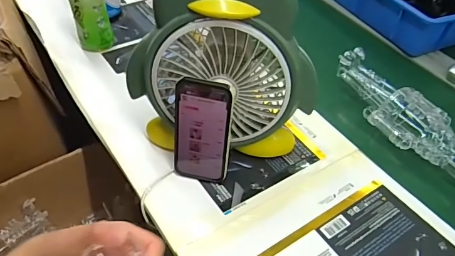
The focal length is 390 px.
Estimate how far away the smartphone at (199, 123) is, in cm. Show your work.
Opposite edges: (202, 79), (201, 181)
Actual size across the line of sight ~ 14.0 cm
Size in pixels = sqrt((202 - 201)**2 + (181 - 79)**2) = 102 px
Distance = focal length * actual size / size in pixels = 390 * 14.0 / 102 = 53.5 cm
